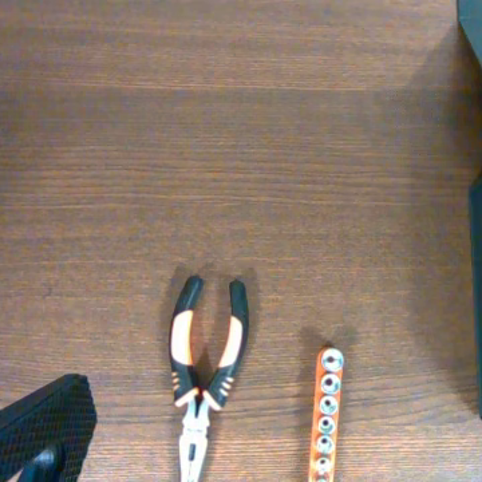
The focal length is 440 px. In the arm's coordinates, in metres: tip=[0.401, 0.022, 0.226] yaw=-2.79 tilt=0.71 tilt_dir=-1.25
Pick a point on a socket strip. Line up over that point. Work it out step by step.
Socket strip: pixel (331, 360)
Spot straight below the gripper: (290, 365)
Offset right in the image ≈ 0.029 m
Offset up in the image ≈ 0.003 m
Image right, in the arm's axes = (cos(yaw), sin(yaw)) = (cos(-2.79), sin(-2.79)) = (-0.939, -0.344)
Image up, in the arm's axes = (-sin(yaw), cos(yaw)) = (0.344, -0.939)
Move = offset right * image right + offset up * image up = 0.029 * (-0.939, -0.344) + 0.003 * (0.344, -0.939) = (-0.026, -0.013) m
New position = tip + move = (0.401, 0.022) + (-0.026, -0.013) = (0.375, 0.009) m
Distance to move = sqrt((-0.026)^2 + (-0.013)^2) = 0.029 m
Already lined up (within 0.02 m)? 0.029 >= 0.02, so no
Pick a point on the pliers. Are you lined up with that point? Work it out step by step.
Pliers: pixel (202, 399)
Spot straight below the gripper: (290, 365)
Offset right in the image ≈ -0.061 m
Offset up in the image ≈ -0.023 m
Image right, in the arm's axes = (cos(yaw), sin(yaw)) = (cos(-2.79), sin(-2.79)) = (-0.939, -0.344)
Image up, in the arm's axes = (-sin(yaw), cos(yaw)) = (0.344, -0.939)
Move = offset right * image right + offset up * image up = -0.061 * (-0.939, -0.344) + (-0.023) * (0.344, -0.939) = (0.049, 0.043) m
New position = tip + move = (0.401, 0.022) + (0.049, 0.043) = (0.450, 0.065) m
Distance to move = sqrt(0.049^2 + 0.043^2) = 0.065 m
Lined up (within 0.02 m)? 0.065 >= 0.02, so no
